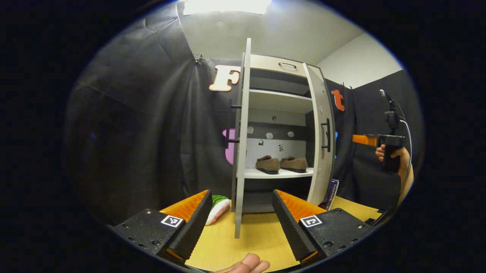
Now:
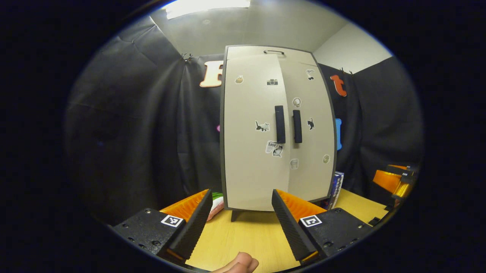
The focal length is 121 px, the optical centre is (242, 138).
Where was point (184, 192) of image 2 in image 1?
[184, 194]
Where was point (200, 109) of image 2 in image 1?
[207, 112]
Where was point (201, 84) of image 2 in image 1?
[210, 87]
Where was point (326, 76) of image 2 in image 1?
[329, 90]
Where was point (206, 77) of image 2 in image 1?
[215, 81]
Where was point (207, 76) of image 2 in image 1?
[216, 80]
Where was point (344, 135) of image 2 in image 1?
[339, 147]
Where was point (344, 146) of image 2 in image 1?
[339, 157]
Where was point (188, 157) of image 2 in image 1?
[190, 158]
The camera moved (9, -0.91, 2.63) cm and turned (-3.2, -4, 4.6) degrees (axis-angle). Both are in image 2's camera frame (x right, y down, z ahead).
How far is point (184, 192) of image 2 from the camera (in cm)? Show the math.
Same point in image 1: (184, 194)
Lens distortion: too large to triangulate
Depth by eye ≈ 74.3 cm
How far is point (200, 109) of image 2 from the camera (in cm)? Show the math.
Same point in image 1: (207, 112)
Lens distortion: too large to triangulate
Depth by eye ≈ 83.3 cm
